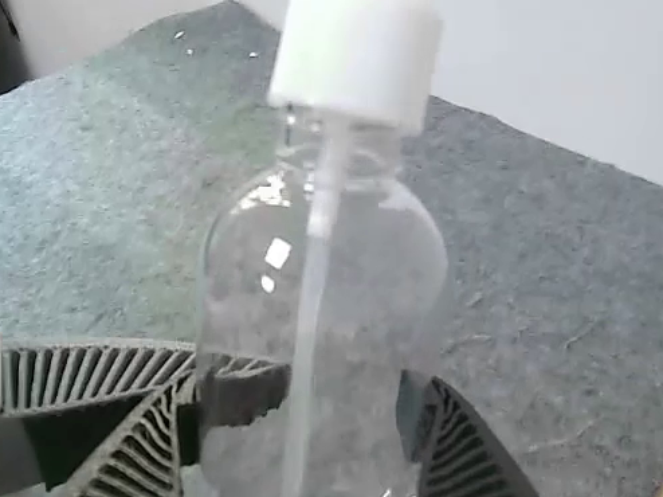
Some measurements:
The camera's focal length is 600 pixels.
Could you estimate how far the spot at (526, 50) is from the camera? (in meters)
about 0.467 meters
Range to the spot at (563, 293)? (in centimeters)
about 36.4 centimeters
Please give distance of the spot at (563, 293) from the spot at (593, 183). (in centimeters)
about 10.9 centimeters
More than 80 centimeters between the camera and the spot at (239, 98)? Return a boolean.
false
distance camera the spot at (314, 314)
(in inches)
about 4.3 inches
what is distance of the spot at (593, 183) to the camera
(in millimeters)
about 430 millimeters
